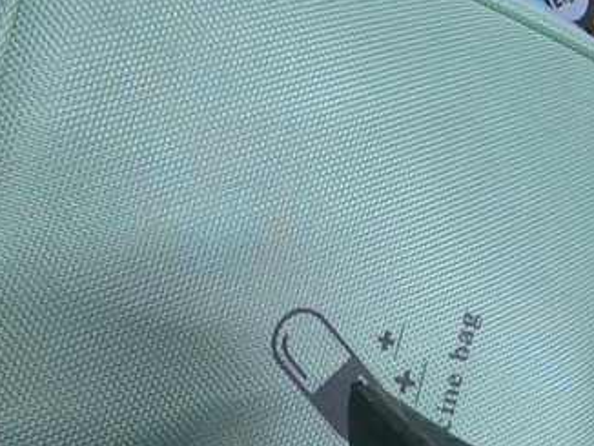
(1) Which way is the mint-green woven-fabric zip case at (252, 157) from the fingertips, left or right, and how far? Roughly is fine. Write numbers in words.
Solution: Right by two centimetres
(2) What distance is the mint-green woven-fabric zip case from the camera at? Roughly is fine. Write numbers in words.
Solution: Seventeen centimetres
